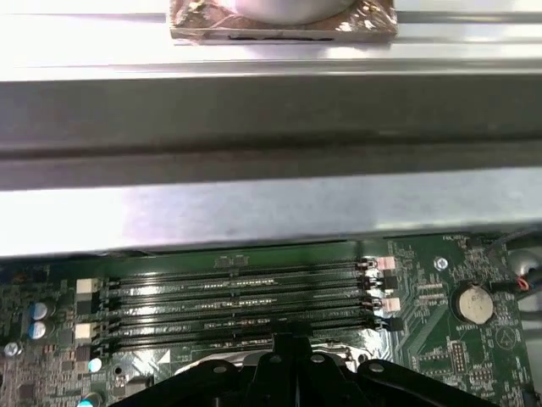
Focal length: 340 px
> I need to know if point x=85, y=320 is closer than 28 cm to the camera. Return JSON.
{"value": true}
> Quick one: depth of point x=294, y=254, in centimeters? Return JSON.
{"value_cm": 19}
> If I drew a straight line from point x=223, y=381 to point x=430, y=374, how long would it be, in centimeters? Return JSON.
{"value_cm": 14}
